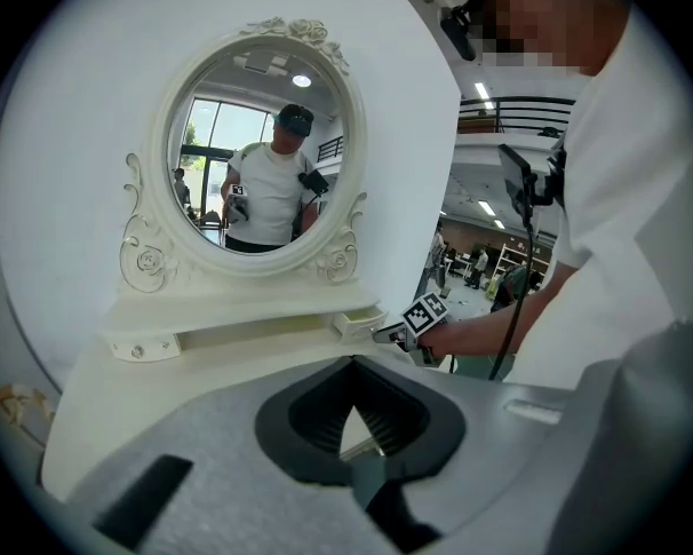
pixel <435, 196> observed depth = 79 cm
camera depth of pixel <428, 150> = 63 cm
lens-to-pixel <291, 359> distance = 37 cm
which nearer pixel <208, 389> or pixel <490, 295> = pixel <208, 389>
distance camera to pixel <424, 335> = 34 cm
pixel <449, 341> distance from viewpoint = 31 cm
